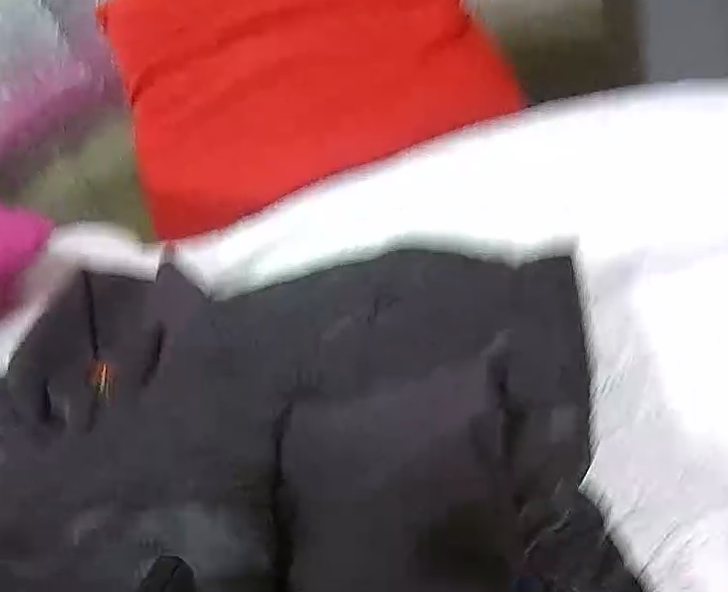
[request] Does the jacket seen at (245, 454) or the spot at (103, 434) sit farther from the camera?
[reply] spot at (103, 434)
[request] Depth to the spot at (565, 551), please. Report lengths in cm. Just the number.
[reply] 15
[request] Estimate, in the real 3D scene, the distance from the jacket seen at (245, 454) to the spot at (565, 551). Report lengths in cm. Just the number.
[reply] 14
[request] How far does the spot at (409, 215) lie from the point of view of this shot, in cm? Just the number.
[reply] 40
